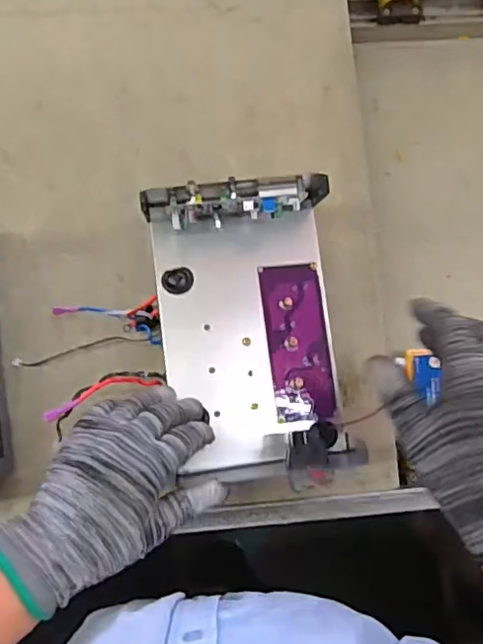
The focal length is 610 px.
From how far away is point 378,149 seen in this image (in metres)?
0.781

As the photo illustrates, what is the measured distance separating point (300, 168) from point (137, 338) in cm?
26.7

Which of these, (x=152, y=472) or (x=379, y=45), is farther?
(x=379, y=45)

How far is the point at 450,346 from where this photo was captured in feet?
1.327

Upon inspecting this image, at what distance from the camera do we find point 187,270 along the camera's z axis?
0.523 m

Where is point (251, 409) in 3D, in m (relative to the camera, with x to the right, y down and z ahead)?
(0.009, 0.074, 0.513)

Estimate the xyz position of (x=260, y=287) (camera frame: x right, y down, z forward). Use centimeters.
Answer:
(1.7, -3.0, 53.3)

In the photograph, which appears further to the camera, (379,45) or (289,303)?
(379,45)

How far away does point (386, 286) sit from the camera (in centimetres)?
66.8

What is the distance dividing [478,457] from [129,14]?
1.998ft

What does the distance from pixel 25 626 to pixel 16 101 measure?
0.544m

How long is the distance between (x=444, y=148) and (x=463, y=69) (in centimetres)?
10.3

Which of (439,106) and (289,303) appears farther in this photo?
(439,106)

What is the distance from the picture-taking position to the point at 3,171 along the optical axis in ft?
2.195

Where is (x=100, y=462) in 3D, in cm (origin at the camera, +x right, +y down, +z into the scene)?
(-9.4, 9.4, 40.6)

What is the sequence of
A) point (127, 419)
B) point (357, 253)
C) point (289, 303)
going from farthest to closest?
point (357, 253) → point (289, 303) → point (127, 419)

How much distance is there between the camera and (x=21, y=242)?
2.170ft

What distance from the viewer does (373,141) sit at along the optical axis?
0.778m

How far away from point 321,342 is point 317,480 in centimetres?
18.7

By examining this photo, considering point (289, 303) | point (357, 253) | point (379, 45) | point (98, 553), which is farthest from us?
point (379, 45)

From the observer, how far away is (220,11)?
2.323 ft

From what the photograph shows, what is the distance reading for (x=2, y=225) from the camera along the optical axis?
0.661m

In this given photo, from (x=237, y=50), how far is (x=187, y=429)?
46.5 centimetres
